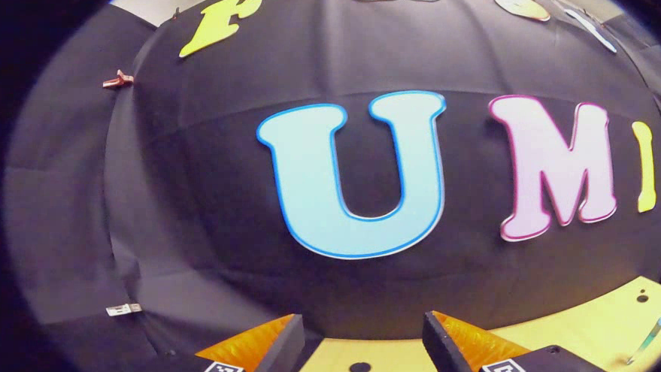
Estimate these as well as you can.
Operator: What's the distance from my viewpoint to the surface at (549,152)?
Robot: 32.6 centimeters
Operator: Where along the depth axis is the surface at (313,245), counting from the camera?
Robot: 45.0 centimeters
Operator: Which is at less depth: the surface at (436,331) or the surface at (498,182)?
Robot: the surface at (436,331)
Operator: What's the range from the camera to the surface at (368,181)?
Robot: 42.3 centimeters
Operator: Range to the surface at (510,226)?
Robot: 36.3 centimeters
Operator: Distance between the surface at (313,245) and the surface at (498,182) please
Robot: 38.2 centimeters
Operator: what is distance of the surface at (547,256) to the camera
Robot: 33.9 centimeters
